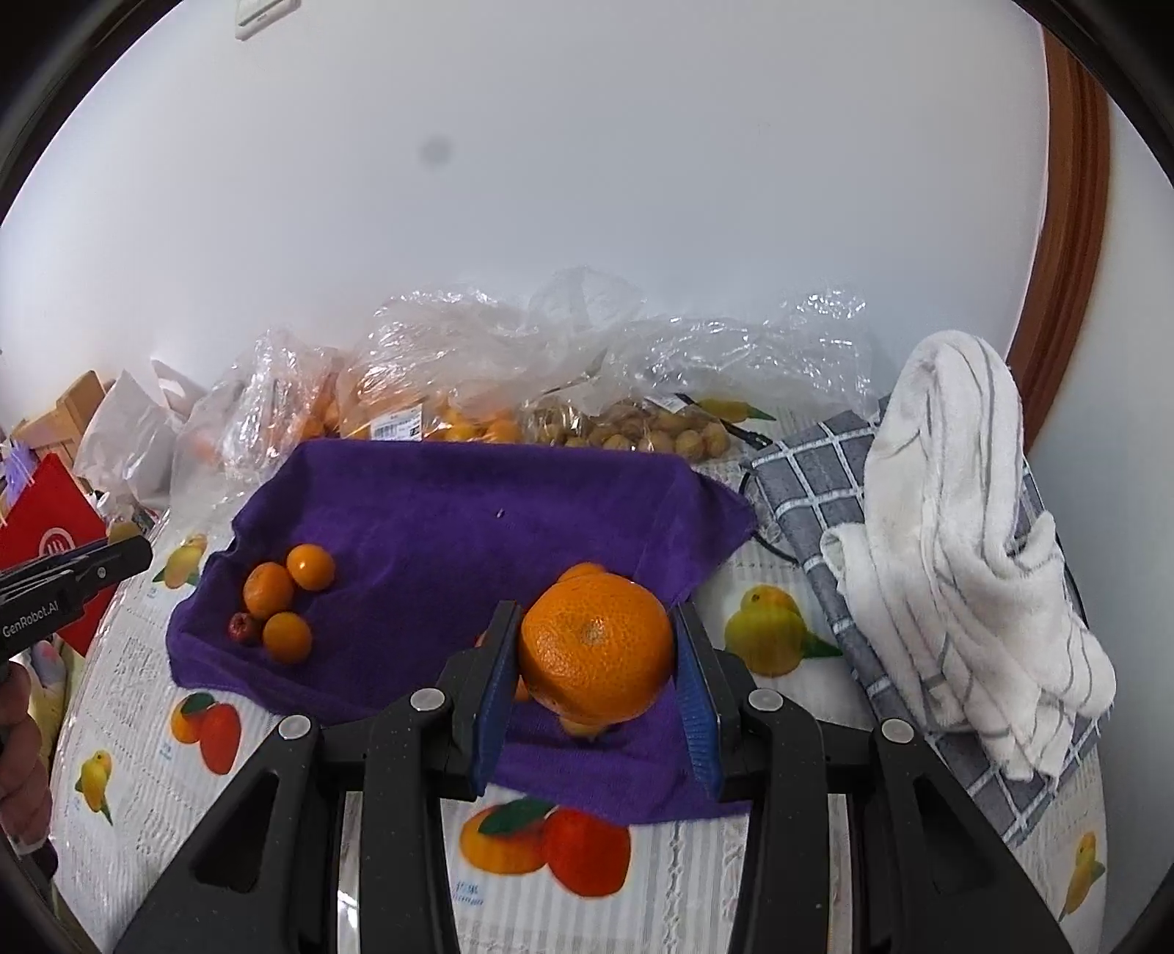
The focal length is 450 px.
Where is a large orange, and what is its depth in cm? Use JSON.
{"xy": [596, 646], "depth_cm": 9.8}
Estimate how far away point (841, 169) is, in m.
0.26
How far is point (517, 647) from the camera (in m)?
0.10
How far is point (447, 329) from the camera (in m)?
0.35
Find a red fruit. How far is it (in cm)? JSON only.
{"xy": [243, 626], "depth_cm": 22.6}
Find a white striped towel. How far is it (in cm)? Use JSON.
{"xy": [962, 529], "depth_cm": 17.8}
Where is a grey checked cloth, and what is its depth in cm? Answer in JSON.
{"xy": [800, 485], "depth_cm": 27.9}
